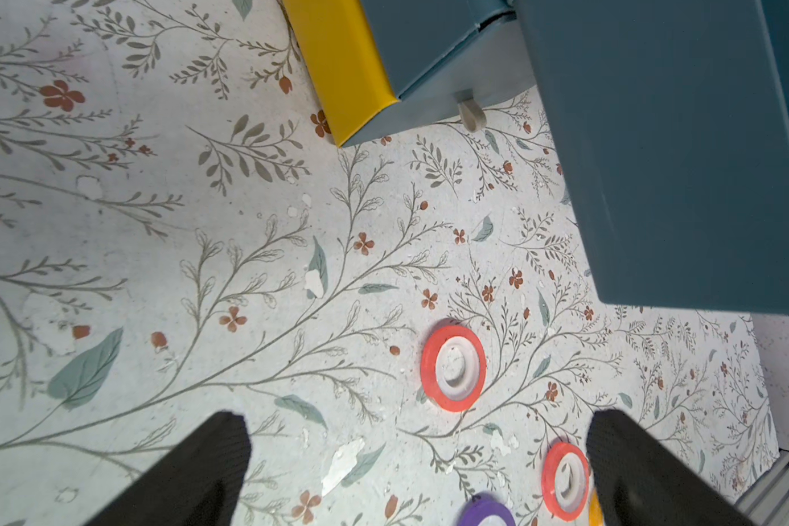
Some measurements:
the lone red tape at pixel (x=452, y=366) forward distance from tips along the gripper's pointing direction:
0.137 metres
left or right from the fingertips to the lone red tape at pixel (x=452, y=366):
right
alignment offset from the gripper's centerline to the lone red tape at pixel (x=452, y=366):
right by 0.017 metres / down by 0.128 metres
